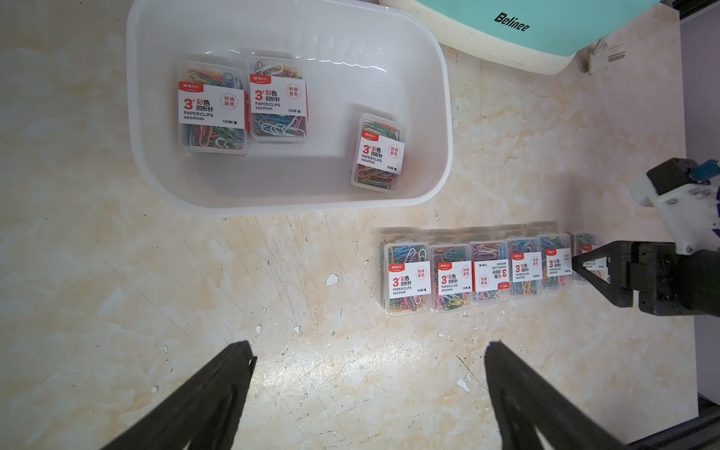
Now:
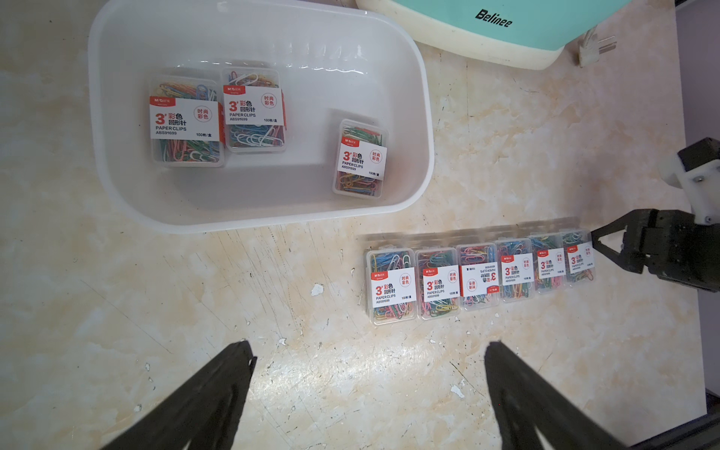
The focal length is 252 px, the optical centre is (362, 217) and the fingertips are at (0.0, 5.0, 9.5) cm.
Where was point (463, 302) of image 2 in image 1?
[475, 297]
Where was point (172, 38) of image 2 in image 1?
[202, 25]
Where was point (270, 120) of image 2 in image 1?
[294, 111]
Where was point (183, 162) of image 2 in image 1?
[208, 148]
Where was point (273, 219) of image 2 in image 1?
[293, 207]
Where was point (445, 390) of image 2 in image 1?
[452, 383]
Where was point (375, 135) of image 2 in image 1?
[393, 131]
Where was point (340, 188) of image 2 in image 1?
[358, 180]
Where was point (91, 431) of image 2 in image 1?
[109, 410]
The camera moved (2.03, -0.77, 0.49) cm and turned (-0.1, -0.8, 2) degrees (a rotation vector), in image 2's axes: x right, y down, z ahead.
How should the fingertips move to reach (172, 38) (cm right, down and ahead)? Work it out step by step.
Same point in image 1: (202, 25)
Lens distortion: small
With the camera's turn undone = (202, 25) rotated by (0.1, 0.8, -2) degrees = (200, 32)
Parallax in x = 200 - 172 = 28 px
Pixels from centre = 200 - 362 = -162 px
Depth = (focal length * move right - pixels from centre * move ahead) / parallax = (252 * 2.03 - (-162) * 0.49) / 28 = (511.56 - (-79.38)) / 28 = 590.94 / 28 = 21.1 cm
Right of the camera ≈ -16.0 cm
Down from the camera ≈ -14.1 cm
From the fingertips = (right, down, depth) - fingertips = (-16.0, -14.1, 21.1) - (0.0, 5.0, 9.5) = (-16.0, -19.1, 11.6) cm
Between the fingers? no
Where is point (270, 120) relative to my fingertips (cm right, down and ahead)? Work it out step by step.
Same point in image 1: (294, 111)
Lens distortion: small
With the camera's turn undone = (294, 111) rotated by (0.1, 0.8, -2) degrees = (294, 113)
Parallax in x = 294 - 270 = 24 px
Pixels from centre = 294 - 362 = -68 px
Depth = (focal length * move right - pixels from centre * move ahead) / parallax = (252 * 2.03 - (-68) * 0.49) / 24 = (511.56 - (-33.32)) / 24 = 544.88 / 24 = 22.7 cm
Right of the camera ≈ -8.3 cm
Down from the camera ≈ -8.1 cm
From the fingertips = (right, down, depth) - fingertips = (-8.3, -8.1, 22.7) - (0.0, 5.0, 9.5) = (-8.3, -13.1, 13.2) cm
Between the fingers? no
